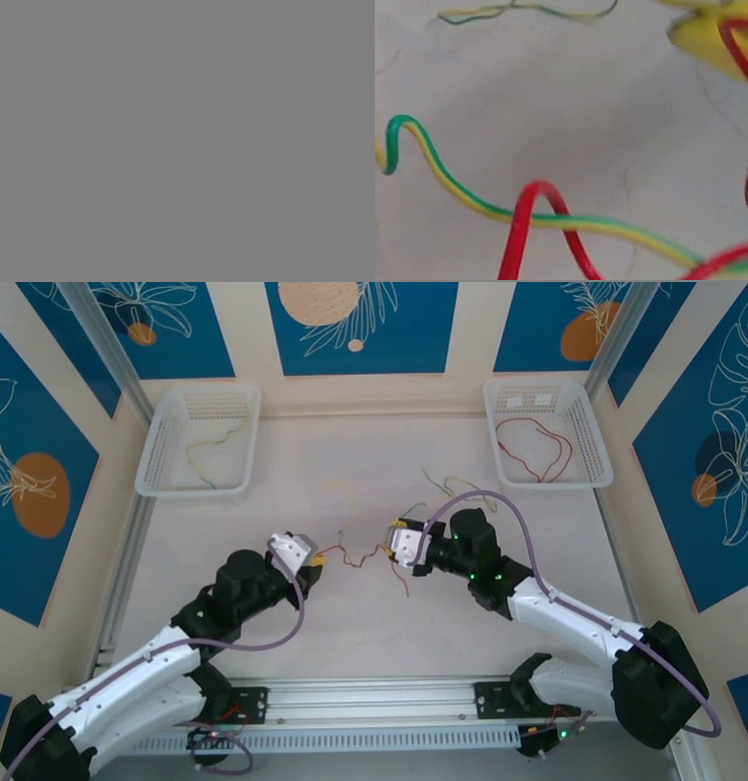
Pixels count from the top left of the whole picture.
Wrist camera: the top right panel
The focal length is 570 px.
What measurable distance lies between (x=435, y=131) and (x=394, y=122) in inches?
1.16

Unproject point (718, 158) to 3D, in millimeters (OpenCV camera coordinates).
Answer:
(104, 14, 415)

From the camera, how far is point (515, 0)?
55.3 centimetres

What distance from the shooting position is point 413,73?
0.451m

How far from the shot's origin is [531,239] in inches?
13.36

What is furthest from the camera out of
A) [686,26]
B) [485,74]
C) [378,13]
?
[378,13]

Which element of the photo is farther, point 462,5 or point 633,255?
point 462,5

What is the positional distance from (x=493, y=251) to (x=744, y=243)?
0.150 m

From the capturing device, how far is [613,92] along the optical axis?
46.1 centimetres

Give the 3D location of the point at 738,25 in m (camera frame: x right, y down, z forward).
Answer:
(0.044, -0.028, 0.158)

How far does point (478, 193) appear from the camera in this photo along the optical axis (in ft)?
1.188

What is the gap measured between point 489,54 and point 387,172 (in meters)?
0.163

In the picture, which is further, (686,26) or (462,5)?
(462,5)

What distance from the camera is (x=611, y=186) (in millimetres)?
382

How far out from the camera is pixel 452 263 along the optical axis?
12.52 inches

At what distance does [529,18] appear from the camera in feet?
1.743

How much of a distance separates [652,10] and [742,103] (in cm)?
14.2
